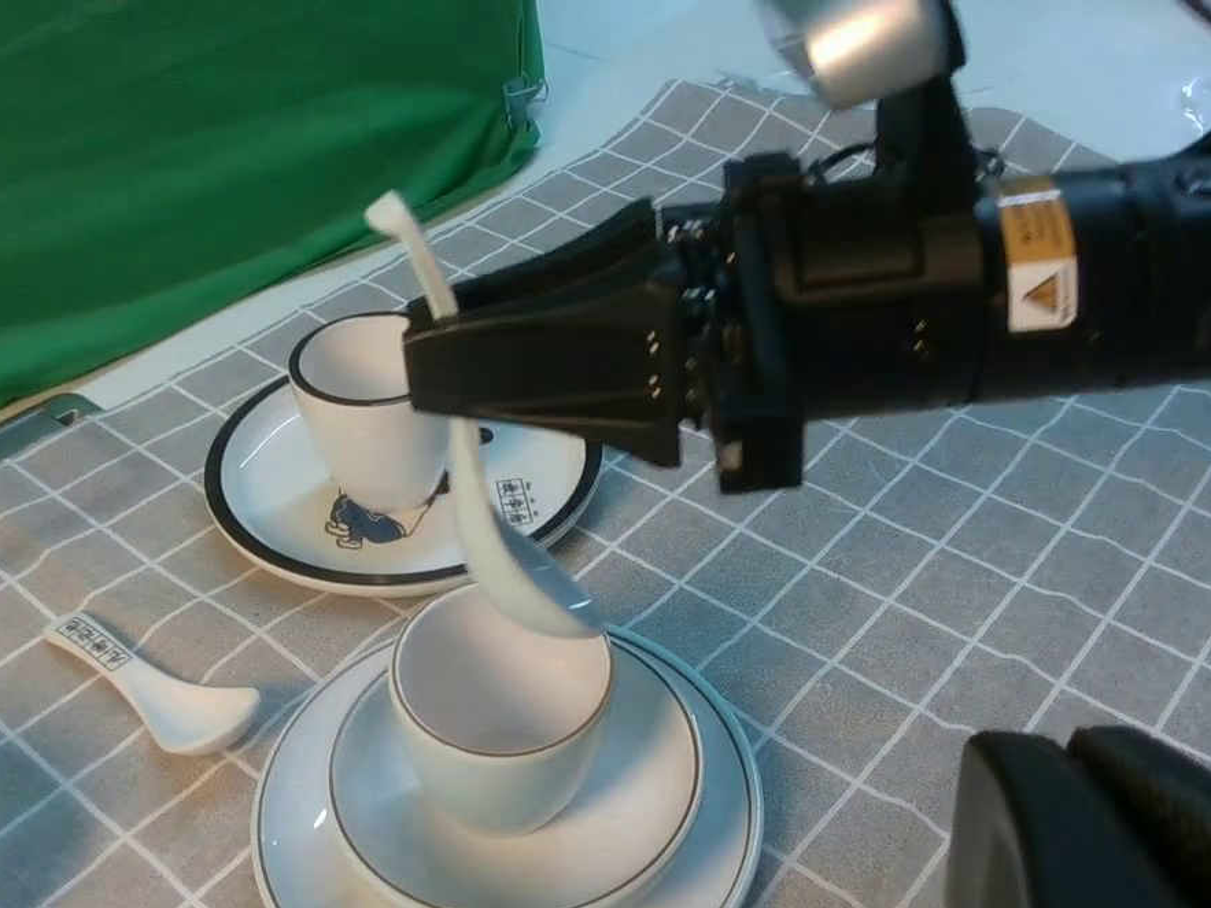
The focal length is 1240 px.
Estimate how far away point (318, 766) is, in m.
0.462
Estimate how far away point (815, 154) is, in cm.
89.5
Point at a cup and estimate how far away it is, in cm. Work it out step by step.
Position in the image: (502, 687)
Opposite edges: (389, 672), (594, 755)
Size in pixels = √((594 − 389)² + (755 − 672)²) = 221 px
True size ≈ 7.0 cm
Depth = focal length × true size ÷ size in pixels = 1240 × 7.0 ÷ 221 = 39.3 cm
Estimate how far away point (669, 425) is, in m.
0.308
